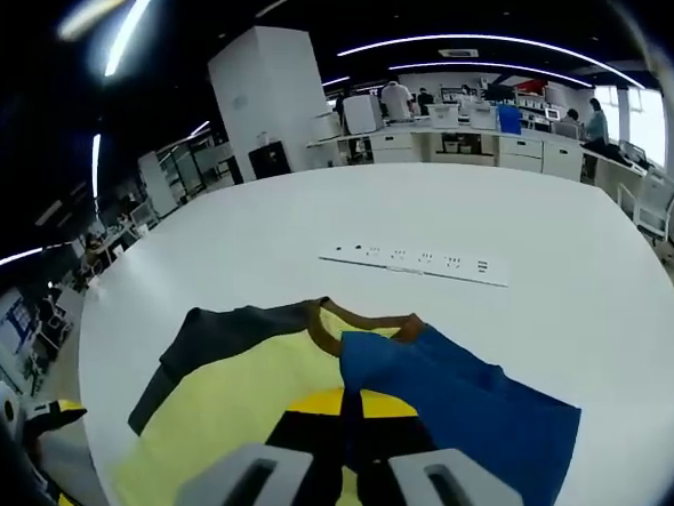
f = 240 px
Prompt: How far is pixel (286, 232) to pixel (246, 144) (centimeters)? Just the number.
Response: 292.8

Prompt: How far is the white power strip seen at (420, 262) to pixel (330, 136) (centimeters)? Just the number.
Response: 242.0

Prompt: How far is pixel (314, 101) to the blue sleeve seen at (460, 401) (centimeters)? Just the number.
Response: 346.8

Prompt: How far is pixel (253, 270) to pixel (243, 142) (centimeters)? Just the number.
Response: 305.7

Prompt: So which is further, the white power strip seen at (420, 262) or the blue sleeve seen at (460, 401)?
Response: white power strip

